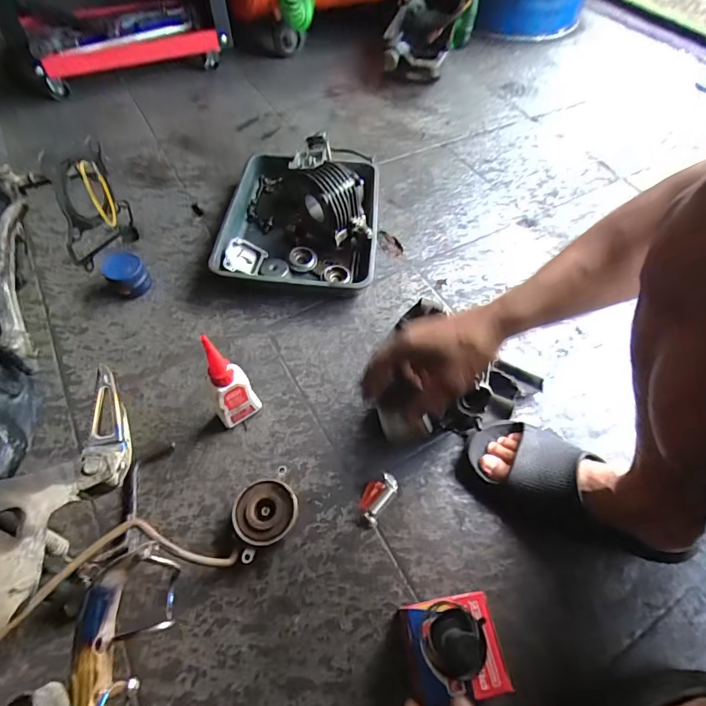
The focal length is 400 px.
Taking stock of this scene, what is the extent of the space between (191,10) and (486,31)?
45.55 inches

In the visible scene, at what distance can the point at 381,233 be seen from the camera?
2.541ft

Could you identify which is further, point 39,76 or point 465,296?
point 39,76

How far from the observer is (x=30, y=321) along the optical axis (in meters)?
0.659

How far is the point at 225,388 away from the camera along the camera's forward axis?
0.482 metres

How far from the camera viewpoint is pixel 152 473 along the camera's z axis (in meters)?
0.529

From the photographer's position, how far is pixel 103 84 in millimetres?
1172

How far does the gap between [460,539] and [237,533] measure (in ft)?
0.886

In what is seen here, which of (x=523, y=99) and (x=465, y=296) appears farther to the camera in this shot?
(x=523, y=99)

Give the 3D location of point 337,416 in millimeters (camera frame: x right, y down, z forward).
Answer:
(-23, 92, 580)

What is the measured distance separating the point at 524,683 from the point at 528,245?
0.682 m

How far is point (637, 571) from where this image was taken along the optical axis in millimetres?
487

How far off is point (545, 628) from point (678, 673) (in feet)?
0.445

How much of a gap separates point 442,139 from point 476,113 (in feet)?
0.479

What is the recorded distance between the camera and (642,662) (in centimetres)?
43.9

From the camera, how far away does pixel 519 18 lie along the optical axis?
1129 millimetres

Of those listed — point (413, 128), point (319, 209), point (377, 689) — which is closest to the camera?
point (377, 689)

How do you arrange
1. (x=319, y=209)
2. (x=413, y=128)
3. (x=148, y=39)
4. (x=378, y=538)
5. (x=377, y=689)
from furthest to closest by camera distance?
1. (x=148, y=39)
2. (x=413, y=128)
3. (x=319, y=209)
4. (x=378, y=538)
5. (x=377, y=689)

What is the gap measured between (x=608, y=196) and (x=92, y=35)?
1.485m

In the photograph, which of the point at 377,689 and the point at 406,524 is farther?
the point at 406,524

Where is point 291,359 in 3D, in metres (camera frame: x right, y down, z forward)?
(-0.097, 0.010, 0.631)

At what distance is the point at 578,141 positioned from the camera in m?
0.957

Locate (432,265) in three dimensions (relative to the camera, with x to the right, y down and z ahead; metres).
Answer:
(0.146, -0.162, 0.740)
